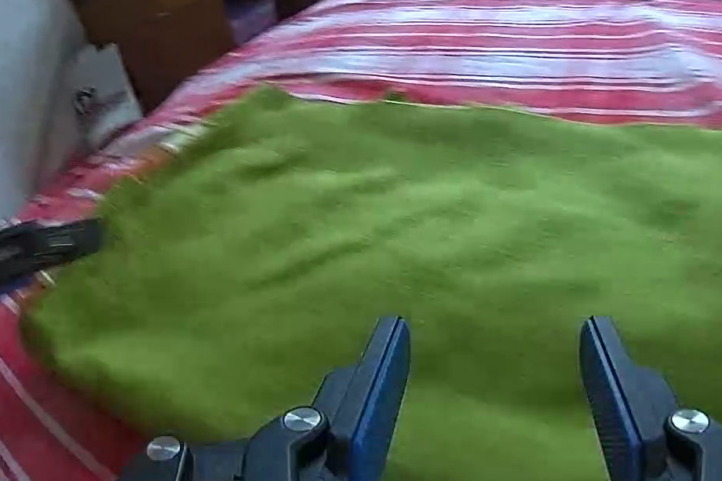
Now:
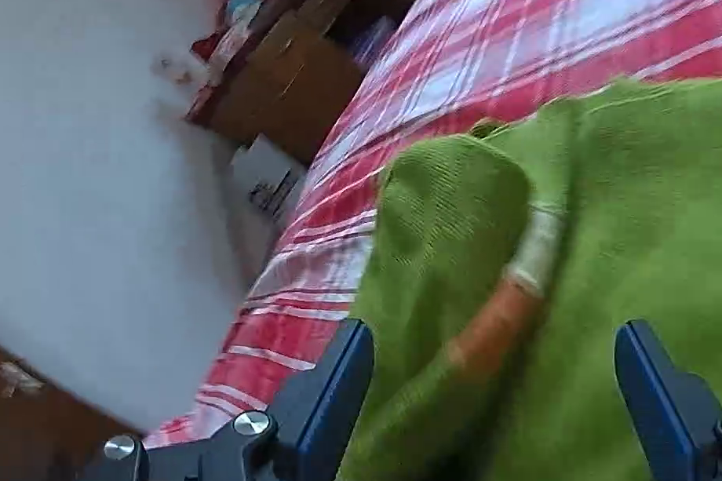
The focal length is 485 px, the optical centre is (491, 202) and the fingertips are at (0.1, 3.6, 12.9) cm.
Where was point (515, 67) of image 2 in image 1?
[429, 72]
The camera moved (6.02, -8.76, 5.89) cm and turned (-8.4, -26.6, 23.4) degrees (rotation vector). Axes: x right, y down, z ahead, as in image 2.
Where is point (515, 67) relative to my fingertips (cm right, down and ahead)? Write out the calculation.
In image 1: (429, 72)
Lens distortion: small
Corrected for the turn = (429, 72) rotated by (8.4, 26.6, -23.4) degrees = (590, -20)
Disparity in y = -20 - 67 = -87 px
Pixels from centre = -20 - 202 = -222 px
Depth = (focal length · move down - pixels from centre · move ahead) / disparity = (485 · (-8.76) - (-222) · 5.89) / (-87) = (-4248.6 - (-1307.58)) / (-87) = -2941.02 / (-87) = 33.8 cm
Right of the camera ≈ 1.7 cm
Down from the camera ≈ -9.7 cm
Offset = (right, down, depth) - fingertips = (1.7, -9.7, 33.8) - (0.1, 3.6, 12.9) = (1.6, -13.3, 20.9) cm
If I closed now, would that point be between the fingertips? no
